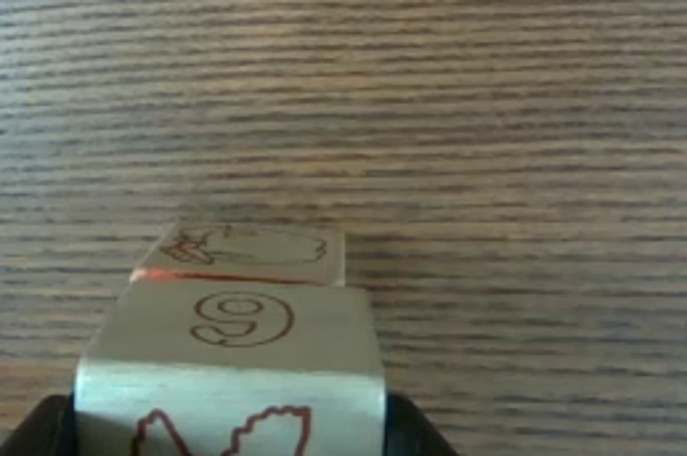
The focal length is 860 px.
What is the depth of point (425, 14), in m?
0.140
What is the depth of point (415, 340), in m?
0.147
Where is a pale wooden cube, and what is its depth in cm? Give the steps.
Position in the image: (205, 253)
Opposite edges: (153, 250), (344, 256)
Size in pixels = √((344 − 153)² + (256 − 250)²) = 191 px
True size ≈ 2.9 cm
Distance from the camera = focal length × true size ÷ size in pixels = 860 × 2.9 ÷ 191 = 13.1 cm
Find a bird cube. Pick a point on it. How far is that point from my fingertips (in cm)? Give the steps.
Where the fingertips would meet: at (229, 437), depth ≈ 9.5 cm
Bird cube: at (229, 388), depth ≈ 8.3 cm
Ahead = object depth − fingertip depth = 8.3 − 9.5 = -1.2 cm
Right of the fingertips ≈ 0.0 cm
Down from the fingertips ≈ -0.9 cm
Straight-line distance = √(ahead² + right² + down²) = √((-1.2)² + 0.0² + (-0.9)²) = 1.5 cm
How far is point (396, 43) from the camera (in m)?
0.141
